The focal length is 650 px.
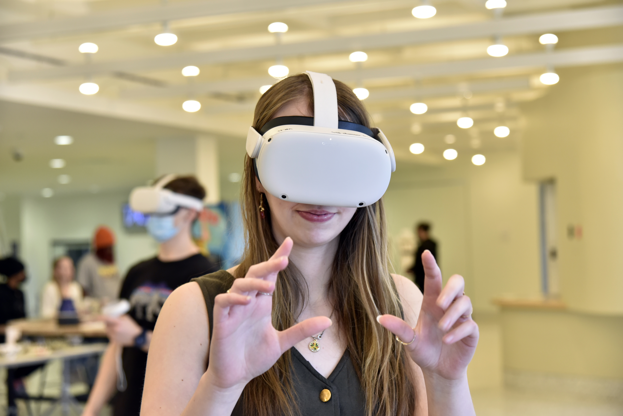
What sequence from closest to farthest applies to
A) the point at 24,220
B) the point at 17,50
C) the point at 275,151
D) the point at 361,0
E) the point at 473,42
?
1. the point at 275,151
2. the point at 361,0
3. the point at 17,50
4. the point at 473,42
5. the point at 24,220

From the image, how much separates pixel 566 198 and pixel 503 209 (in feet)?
19.9

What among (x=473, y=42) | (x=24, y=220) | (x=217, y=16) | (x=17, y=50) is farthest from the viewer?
(x=24, y=220)

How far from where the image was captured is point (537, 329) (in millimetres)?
6582

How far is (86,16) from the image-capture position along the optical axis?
13.1 ft

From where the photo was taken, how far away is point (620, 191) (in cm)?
564

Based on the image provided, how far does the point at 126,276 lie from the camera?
2.61 metres

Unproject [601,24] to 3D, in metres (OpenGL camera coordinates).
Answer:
(1.85, 1.17, -4.13)

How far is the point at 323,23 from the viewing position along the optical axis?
5.66 meters

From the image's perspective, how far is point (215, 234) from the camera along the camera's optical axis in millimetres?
7516

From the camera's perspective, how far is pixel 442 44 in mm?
6715

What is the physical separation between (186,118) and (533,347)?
446 centimetres

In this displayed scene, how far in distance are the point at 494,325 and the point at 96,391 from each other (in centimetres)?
967

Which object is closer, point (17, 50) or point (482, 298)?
point (17, 50)

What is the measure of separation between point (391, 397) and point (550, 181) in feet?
21.0

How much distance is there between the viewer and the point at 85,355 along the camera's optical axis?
5.65 metres

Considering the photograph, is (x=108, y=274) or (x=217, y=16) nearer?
(x=217, y=16)

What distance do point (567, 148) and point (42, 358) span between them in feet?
16.3

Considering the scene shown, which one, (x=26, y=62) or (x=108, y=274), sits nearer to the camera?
(x=26, y=62)

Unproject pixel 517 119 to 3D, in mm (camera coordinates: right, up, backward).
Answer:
(2769, 1185, -8719)

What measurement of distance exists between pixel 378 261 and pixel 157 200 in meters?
1.77

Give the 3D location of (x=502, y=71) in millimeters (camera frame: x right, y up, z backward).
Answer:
(2040, 1463, -6930)

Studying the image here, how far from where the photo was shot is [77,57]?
6074 mm
